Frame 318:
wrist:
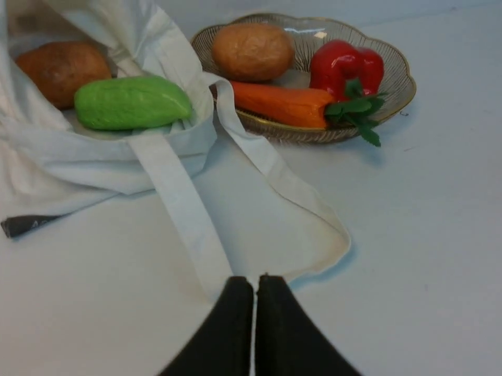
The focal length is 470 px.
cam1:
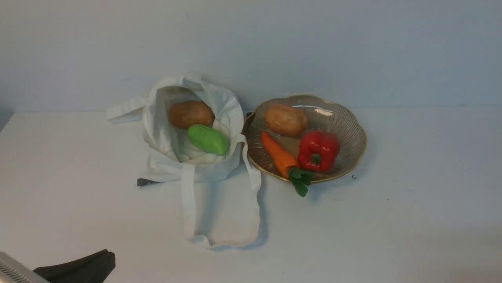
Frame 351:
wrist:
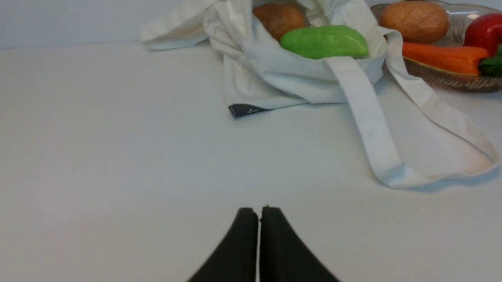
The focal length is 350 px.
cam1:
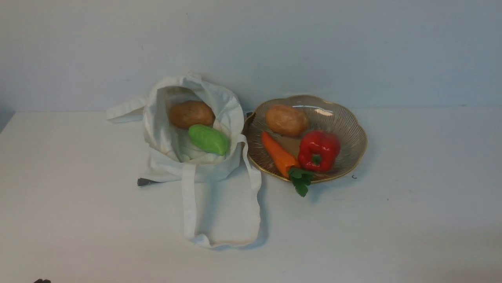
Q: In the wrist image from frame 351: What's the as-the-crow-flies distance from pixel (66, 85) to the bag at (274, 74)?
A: 25.3 cm
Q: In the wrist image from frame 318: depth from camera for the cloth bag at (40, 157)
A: 34.0 cm
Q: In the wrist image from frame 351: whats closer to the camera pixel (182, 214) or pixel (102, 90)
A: pixel (182, 214)
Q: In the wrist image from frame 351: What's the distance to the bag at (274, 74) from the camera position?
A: 37.5 cm
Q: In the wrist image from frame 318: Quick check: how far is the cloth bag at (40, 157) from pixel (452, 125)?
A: 41.6 cm
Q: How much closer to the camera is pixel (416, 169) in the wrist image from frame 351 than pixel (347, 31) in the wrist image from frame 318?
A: 25.8 cm
